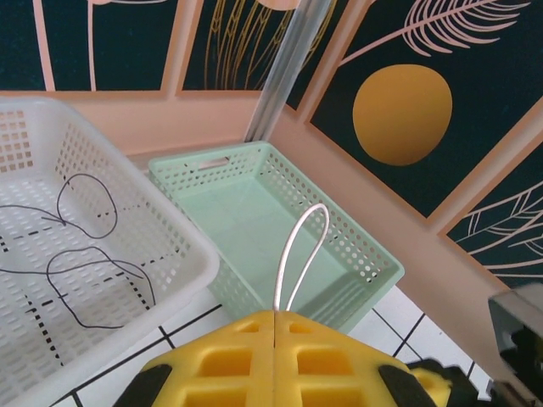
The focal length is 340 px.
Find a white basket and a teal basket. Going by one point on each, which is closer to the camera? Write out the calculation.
White basket: pixel (49, 354), depth ≈ 32.3 cm
Teal basket: pixel (242, 192), depth ≈ 62.4 cm
Comparison: 32.3 < 62.4
Closer: white basket
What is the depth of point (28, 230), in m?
0.405
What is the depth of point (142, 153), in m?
0.626
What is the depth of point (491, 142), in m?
0.510
